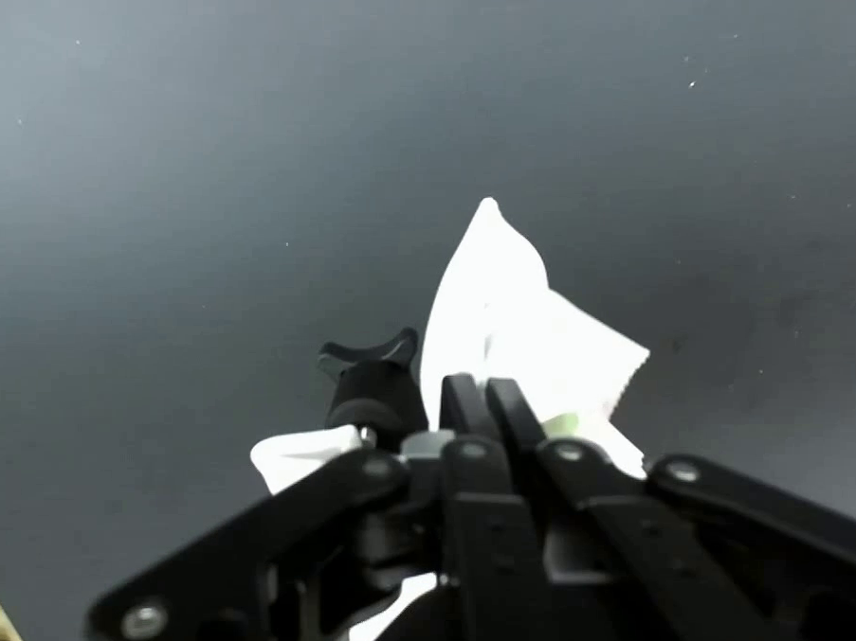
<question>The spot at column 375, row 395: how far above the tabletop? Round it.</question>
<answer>It's 9 inches up.</answer>
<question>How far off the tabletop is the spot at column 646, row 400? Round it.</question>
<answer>It's 0 inches up.</answer>
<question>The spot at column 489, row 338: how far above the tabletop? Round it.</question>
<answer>Its height is 10 inches.</answer>
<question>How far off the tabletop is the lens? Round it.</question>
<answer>It's 16 inches up.</answer>
